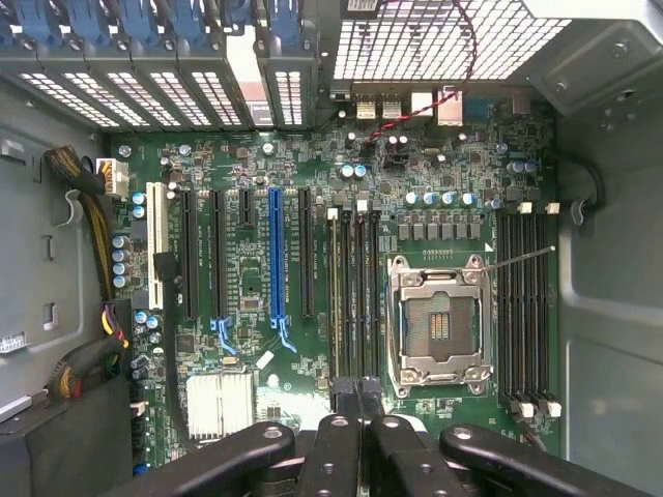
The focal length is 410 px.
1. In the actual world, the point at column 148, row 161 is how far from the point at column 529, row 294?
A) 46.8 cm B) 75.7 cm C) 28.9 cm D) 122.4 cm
C
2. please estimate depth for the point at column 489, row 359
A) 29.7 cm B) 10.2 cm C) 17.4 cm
A
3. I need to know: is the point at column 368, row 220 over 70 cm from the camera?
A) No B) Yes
A
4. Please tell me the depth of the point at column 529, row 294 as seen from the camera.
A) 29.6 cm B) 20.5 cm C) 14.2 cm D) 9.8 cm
A
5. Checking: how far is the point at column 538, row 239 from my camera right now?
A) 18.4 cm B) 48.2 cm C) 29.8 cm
C
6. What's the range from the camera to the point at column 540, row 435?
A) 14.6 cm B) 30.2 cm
B
